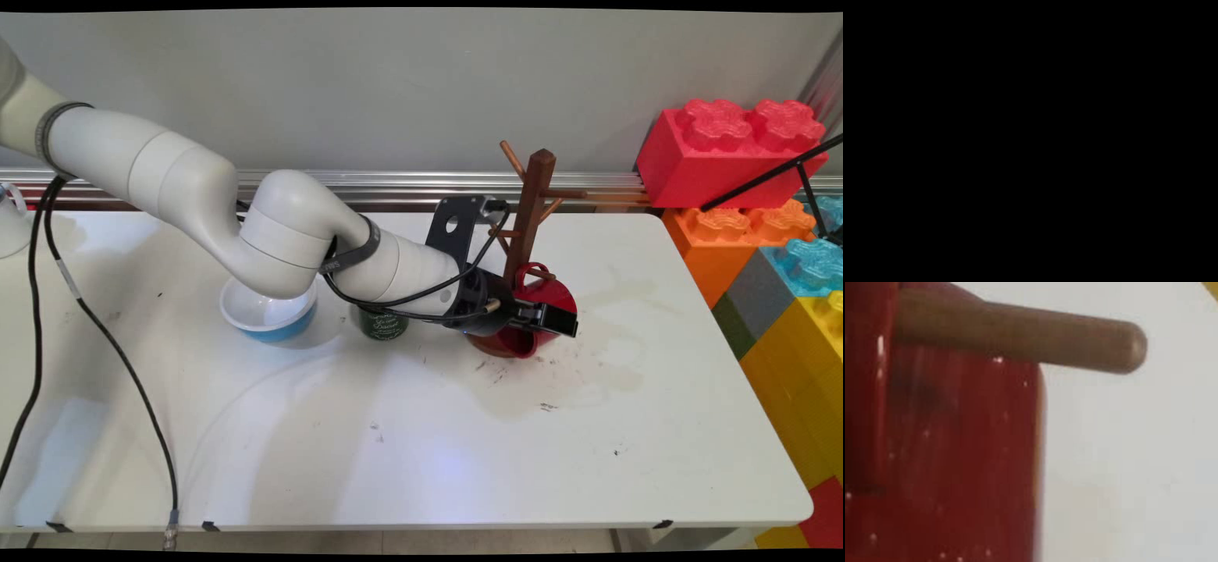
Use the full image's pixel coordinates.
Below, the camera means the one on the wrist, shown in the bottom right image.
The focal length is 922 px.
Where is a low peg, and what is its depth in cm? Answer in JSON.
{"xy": [1024, 339], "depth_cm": 15.3}
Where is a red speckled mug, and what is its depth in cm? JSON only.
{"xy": [917, 491], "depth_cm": 17.3}
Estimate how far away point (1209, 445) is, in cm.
42.0
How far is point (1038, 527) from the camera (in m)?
0.203
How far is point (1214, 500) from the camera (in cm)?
40.5
